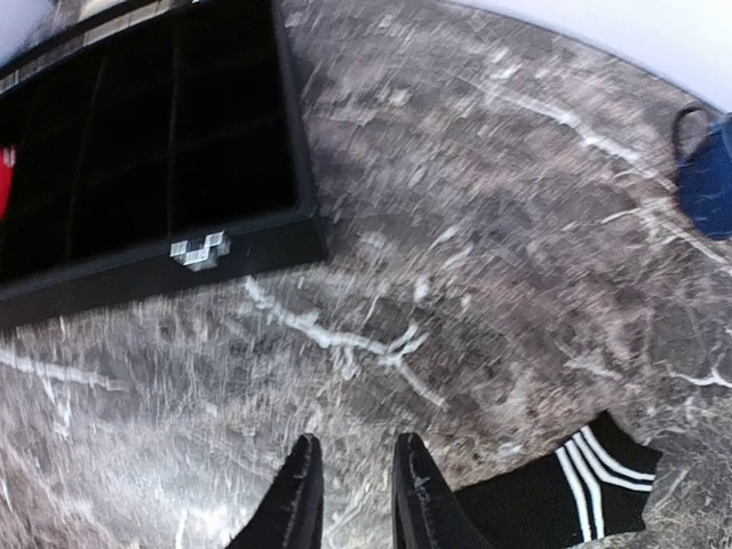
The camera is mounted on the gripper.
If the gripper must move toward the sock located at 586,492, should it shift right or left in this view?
right
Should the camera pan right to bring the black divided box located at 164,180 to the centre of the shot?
no
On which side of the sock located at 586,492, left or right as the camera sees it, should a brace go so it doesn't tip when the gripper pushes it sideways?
right
